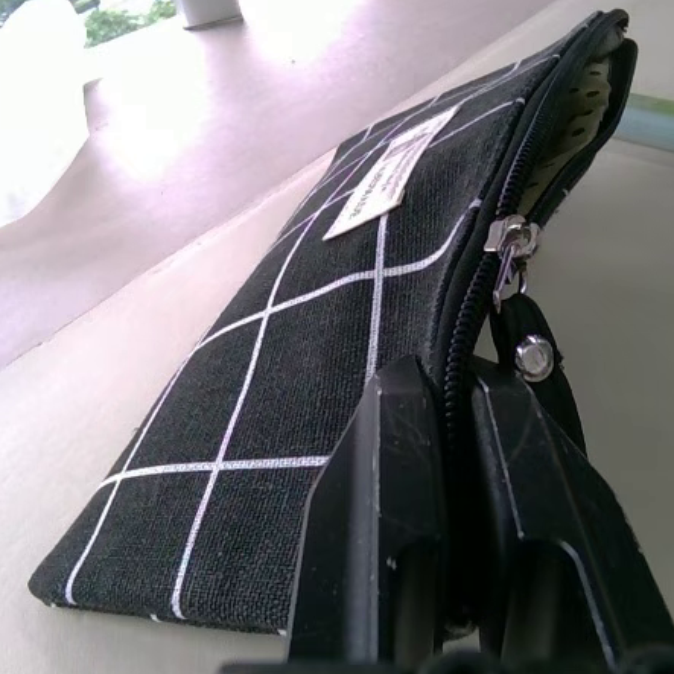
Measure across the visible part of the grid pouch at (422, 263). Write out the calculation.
True size: about 16.1 cm
Edges: (163, 619), (604, 13)
Apparent size = sqrt((604 - 163)^2 + (619 - 13)^2) = 749 px
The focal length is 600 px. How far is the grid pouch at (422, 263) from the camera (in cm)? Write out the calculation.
Distance = focal length * true size / apparent size = 600 * 16.1 / 749 = 12.9 cm
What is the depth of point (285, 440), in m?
0.12
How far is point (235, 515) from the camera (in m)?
0.12
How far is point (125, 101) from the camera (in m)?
0.38
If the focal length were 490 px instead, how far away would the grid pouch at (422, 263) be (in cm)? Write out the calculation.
Distance = focal length * true size / apparent size = 490 * 16.1 / 749 = 10.5 cm
